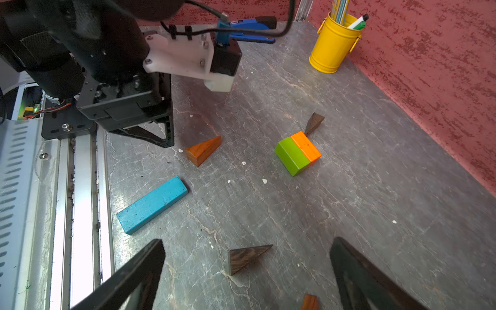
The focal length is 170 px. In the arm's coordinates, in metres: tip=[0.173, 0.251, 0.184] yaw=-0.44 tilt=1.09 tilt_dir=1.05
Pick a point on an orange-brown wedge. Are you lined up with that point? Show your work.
Orange-brown wedge: at (204, 150)
Going straight down, the gripper lands at: (226, 271)
Gap right in the image ≈ -0.050 m
Gap up in the image ≈ 0.155 m
Image right, in the arm's axes = (cos(yaw), sin(yaw)) = (cos(-0.44), sin(-0.44)) = (0.905, -0.426)
Image up, in the arm's axes = (-sin(yaw), cos(yaw)) = (0.426, 0.905)
Move = gap right · image right + gap up · image up = -0.050 · (0.905, -0.426) + 0.155 · (0.426, 0.905) = (0.021, 0.162) m
New position = tip + move = (0.173, 0.251) + (0.021, 0.162) = (0.194, 0.413) m
Distance to move = √(0.021² + 0.162²) = 0.163 m
Lined up (within 0.02 m)? 0.163 ≥ 0.02, so no
